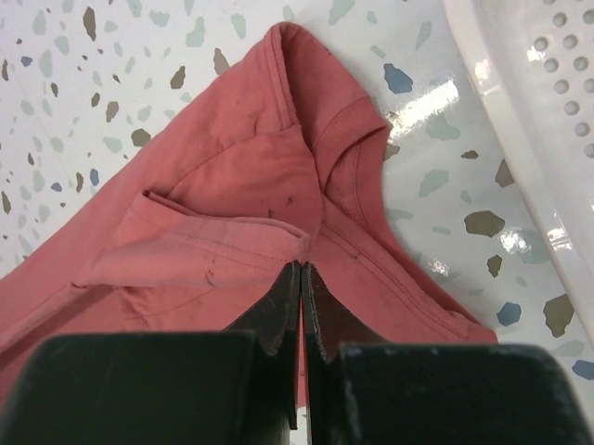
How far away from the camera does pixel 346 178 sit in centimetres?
23.6

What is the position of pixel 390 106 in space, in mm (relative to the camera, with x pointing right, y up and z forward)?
(52, 74, 220)

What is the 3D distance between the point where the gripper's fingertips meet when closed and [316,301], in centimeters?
4.9

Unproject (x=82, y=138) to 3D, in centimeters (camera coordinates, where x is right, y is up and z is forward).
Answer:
(-20.1, 8.1, 32.7)

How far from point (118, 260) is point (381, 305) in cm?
18.9

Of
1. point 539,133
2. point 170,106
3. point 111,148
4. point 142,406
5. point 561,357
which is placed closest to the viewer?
point 142,406

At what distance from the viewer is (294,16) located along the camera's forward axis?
0.230 meters

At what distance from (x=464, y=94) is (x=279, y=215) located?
13.4 centimetres

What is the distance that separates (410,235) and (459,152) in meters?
0.057

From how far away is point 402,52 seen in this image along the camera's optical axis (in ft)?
0.691

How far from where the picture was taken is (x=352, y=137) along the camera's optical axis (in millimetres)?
225

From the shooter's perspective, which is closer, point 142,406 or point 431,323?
point 142,406

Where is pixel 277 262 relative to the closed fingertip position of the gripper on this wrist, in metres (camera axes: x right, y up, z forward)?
(-0.011, 0.001, 0.028)

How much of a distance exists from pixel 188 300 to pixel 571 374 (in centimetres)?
27.7

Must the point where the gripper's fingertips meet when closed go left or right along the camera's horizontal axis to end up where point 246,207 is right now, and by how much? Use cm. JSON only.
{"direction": "left", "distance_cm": 3.9}

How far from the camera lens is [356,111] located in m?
0.220

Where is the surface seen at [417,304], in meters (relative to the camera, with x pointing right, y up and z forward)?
(0.068, -0.046, 0.220)

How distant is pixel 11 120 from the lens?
361 mm

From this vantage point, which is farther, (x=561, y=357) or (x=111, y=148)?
(x=111, y=148)

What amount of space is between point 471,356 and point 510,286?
0.695 feet

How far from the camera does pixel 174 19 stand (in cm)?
26.4

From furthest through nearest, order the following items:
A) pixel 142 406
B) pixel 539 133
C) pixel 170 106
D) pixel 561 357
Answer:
pixel 170 106
pixel 561 357
pixel 539 133
pixel 142 406

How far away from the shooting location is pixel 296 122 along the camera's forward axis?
0.757 ft

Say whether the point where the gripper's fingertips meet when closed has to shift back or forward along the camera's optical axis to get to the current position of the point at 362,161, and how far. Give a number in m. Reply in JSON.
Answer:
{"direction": "forward", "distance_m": 0.081}

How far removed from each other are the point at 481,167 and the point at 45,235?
41.4 centimetres

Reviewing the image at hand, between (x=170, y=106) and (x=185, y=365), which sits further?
(x=170, y=106)

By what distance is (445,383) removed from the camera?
3.1 centimetres
